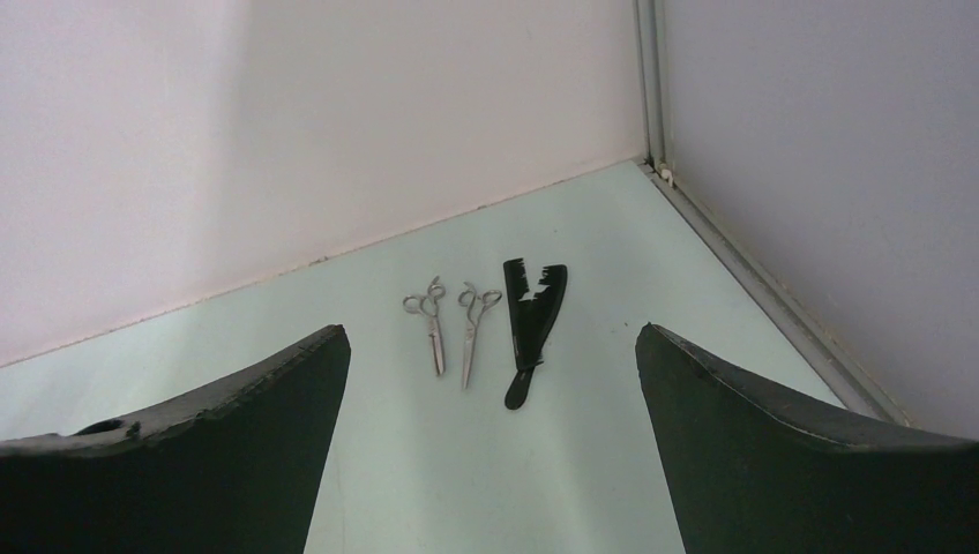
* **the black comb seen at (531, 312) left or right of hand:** right
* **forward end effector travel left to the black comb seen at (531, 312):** 24 centimeters
